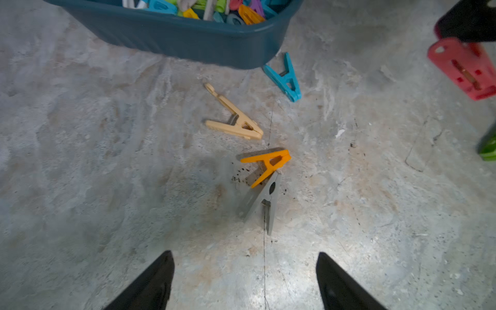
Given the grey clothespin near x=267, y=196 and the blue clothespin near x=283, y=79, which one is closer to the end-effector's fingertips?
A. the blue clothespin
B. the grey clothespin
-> B.
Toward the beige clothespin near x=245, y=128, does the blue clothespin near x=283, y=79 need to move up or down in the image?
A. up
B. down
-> B.
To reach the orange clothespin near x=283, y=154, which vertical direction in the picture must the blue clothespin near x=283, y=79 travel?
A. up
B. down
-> B.
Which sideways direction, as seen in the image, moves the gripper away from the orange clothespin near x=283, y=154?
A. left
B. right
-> A.
